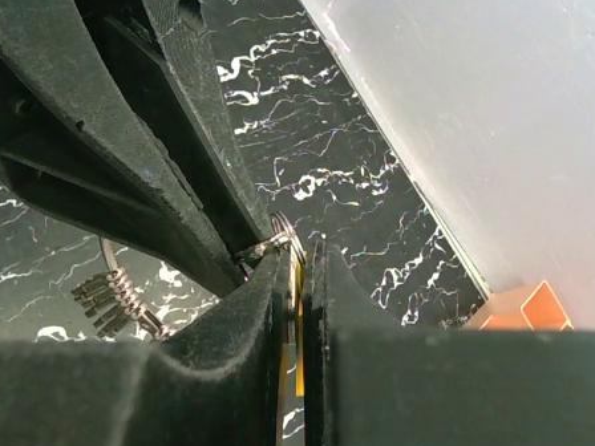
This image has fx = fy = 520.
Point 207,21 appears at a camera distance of 63.6cm.
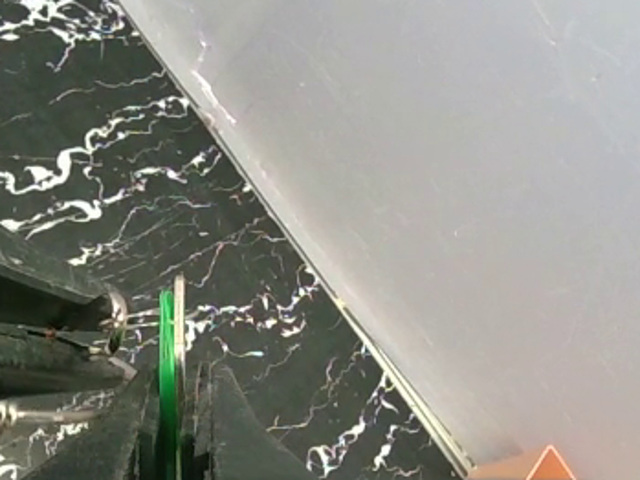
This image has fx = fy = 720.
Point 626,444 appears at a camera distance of 65.4cm.
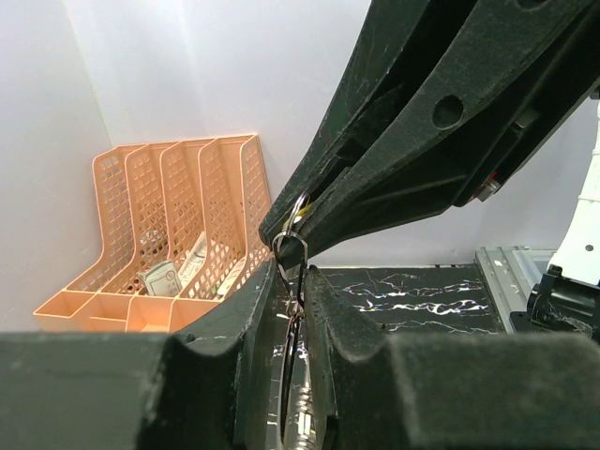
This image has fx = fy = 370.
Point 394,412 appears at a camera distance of 3.3cm.
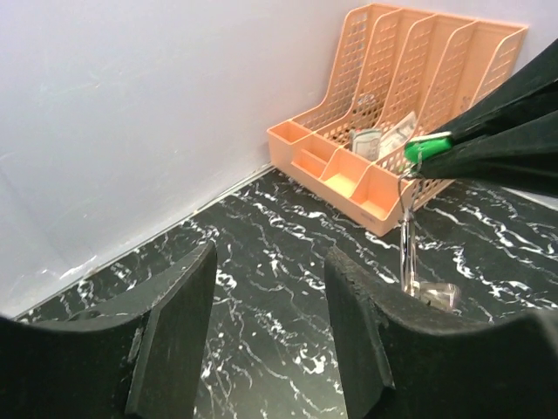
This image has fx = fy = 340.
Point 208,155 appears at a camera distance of 70.0cm.
